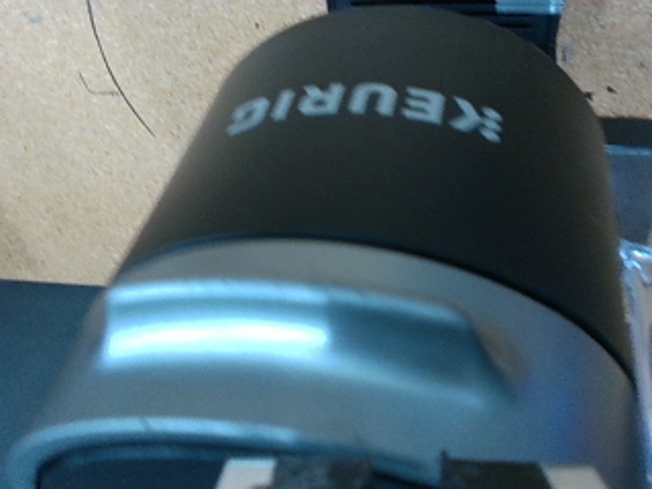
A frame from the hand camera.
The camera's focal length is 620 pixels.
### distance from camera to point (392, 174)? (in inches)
4.3in

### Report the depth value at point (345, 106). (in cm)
12.3cm

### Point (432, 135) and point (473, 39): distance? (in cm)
3.7cm

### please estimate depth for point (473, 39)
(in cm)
14.0cm

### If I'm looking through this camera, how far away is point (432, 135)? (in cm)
11.7cm

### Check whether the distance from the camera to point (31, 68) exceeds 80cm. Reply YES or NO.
NO

